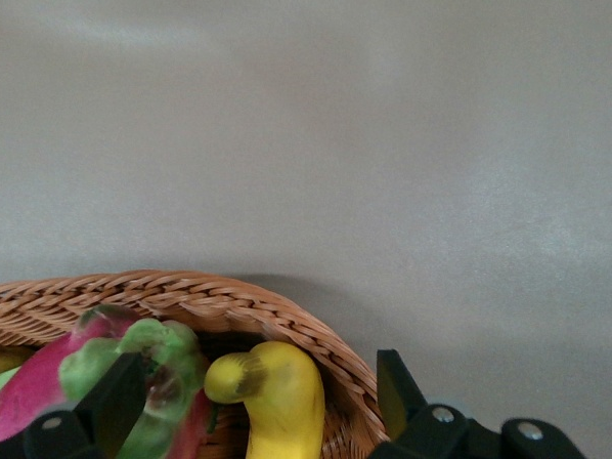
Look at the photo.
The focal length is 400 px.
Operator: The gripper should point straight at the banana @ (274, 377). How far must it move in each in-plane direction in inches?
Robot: 0.2 to the right / 0.7 down
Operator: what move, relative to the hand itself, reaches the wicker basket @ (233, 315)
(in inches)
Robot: 0.6 to the left / 0.2 up / 1.5 forward
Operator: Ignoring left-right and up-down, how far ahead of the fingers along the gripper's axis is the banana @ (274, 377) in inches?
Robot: 0.7
